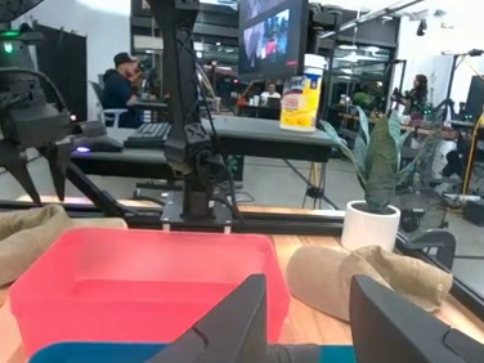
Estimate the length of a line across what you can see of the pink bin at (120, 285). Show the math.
Actual size: about 25.8 cm
Edges: (10, 294), (284, 279)
Apparent size = sqrt((284 - 10)^2 + (294 - 279)^2) = 274 px
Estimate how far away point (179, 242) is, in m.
0.536
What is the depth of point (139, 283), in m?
0.537
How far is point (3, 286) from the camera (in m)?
0.507
